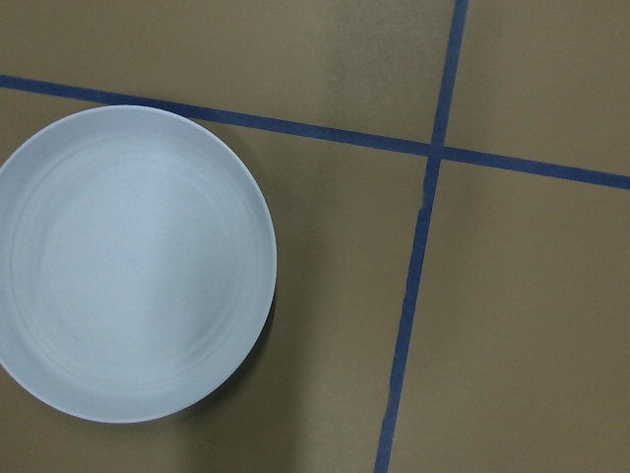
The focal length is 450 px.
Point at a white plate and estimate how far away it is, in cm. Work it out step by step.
Location: (139, 241)
Edge pixels: (137, 106), (137, 421)
Apparent span = 421 − 106 = 315 px
Actual span ≈ 22.6 cm
Depth = focal length × actual span ÷ apparent span = 450 × 22.6 ÷ 315 = 32.3 cm
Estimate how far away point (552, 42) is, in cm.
34.9
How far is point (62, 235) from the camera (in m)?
0.348
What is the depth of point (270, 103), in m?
0.356
